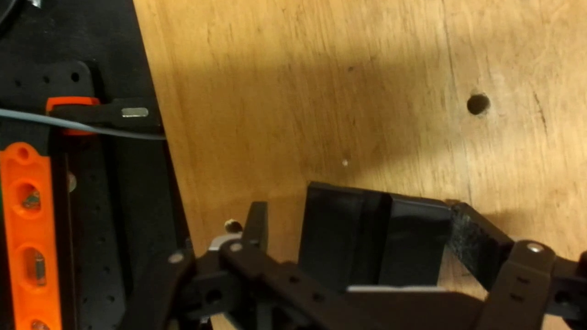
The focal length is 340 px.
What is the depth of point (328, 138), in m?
0.163
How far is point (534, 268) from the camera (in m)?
0.099
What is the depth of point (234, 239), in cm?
11.6
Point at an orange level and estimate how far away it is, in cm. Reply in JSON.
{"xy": [30, 238], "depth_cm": 25.0}
